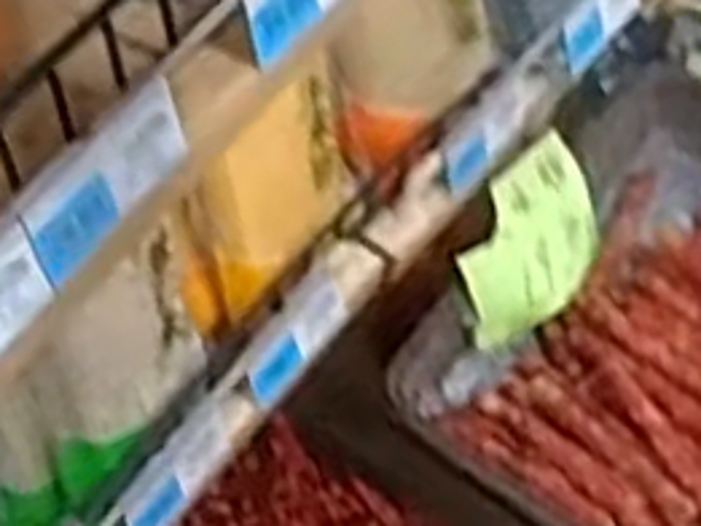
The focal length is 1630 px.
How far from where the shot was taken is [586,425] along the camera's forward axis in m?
1.167

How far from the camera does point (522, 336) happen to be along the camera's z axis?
1.215 m

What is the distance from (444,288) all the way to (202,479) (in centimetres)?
35.6

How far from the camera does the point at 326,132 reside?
918 millimetres

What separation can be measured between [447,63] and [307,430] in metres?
0.328

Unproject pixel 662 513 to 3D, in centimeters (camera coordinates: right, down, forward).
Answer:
(21.7, 17.5, 114.0)

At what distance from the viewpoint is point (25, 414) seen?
780 millimetres

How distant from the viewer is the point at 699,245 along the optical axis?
124.4 centimetres

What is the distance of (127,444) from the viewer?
33.10 inches

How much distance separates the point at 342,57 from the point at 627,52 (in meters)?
0.658

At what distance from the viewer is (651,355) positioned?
1.182 metres

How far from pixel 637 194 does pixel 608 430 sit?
0.784 ft

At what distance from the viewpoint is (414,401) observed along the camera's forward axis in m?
1.171

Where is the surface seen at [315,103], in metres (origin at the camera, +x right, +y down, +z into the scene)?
(-0.019, -0.086, 0.895)

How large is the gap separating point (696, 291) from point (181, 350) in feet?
1.602

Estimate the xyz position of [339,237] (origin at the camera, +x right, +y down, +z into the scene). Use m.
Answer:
(-0.006, -0.015, 0.954)

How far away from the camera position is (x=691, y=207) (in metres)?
1.308
